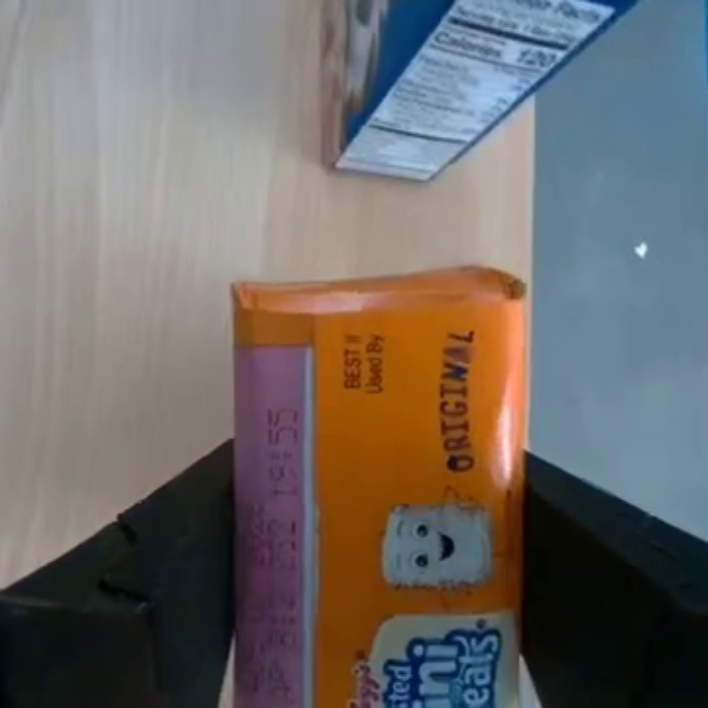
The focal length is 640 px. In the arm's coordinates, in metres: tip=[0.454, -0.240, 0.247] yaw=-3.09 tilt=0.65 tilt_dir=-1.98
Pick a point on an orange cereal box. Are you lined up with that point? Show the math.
Orange cereal box: at (380, 362)
Where the gripper would land if lowered straight down: (373, 465)
Offset right in the picture ≈ -0.011 m
Offset up in the picture ≈ 0.011 m
Picture right, in the arm's axes = (cos(yaw), sin(yaw)) = (cos(-3.09), sin(-3.09)) = (-0.999, -0.052)
Picture up, in the arm's axes = (-sin(yaw), cos(yaw)) = (0.052, -0.999)
Move = offset right · picture right + offset up · picture up = -0.011 · (-0.999, -0.052) + 0.011 · (0.052, -0.999) = (0.012, -0.010) m
Goal = tip + move = (0.454, -0.240) + (0.012, -0.010) = (0.466, -0.250) m
Distance to move = √(0.012² + (-0.010)²) = 0.016 m
Lined up (within 0.02 m)? 0.016 < 0.02, so yes
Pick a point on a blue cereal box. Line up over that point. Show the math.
Blue cereal box: at (437, 61)
Where the gripper would land if lowered straight down: (373, 465)
Offset right in the picture ≈ 0.032 m
Offset up in the picture ≈ 0.104 m
Picture right, in the arm's axes = (cos(yaw), sin(yaw)) = (cos(-3.09), sin(-3.09)) = (-0.999, -0.052)
Picture up, in the arm's axes = (-sin(yaw), cos(yaw)) = (0.052, -0.999)
Move = offset right · picture right + offset up · picture up = 0.032 · (-0.999, -0.052) + 0.104 · (0.052, -0.999) = (-0.027, -0.106) m
Goal = tip + move = (0.454, -0.240) + (-0.027, -0.106) = (0.427, -0.346) m
Distance to move = √((-0.027)² + (-0.106)²) = 0.109 m
Lined up to begin with (within 0.02 m)? 0.109 ≥ 0.02, so no
